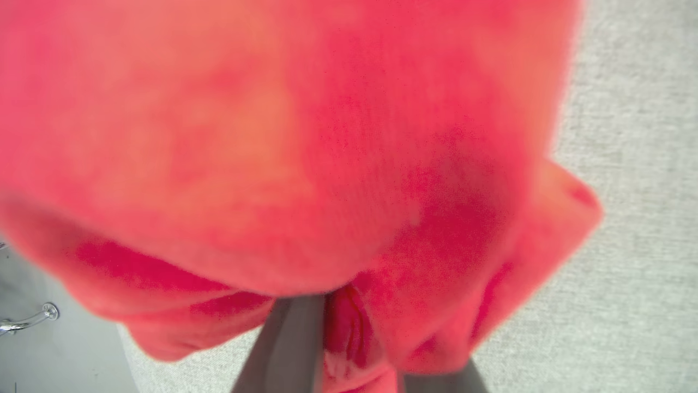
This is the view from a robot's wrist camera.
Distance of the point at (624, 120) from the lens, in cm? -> 8.3 centimeters
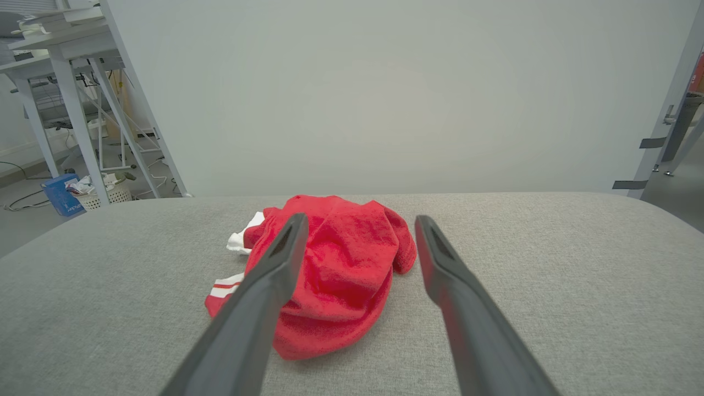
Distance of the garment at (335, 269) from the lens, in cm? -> 19.9 centimeters
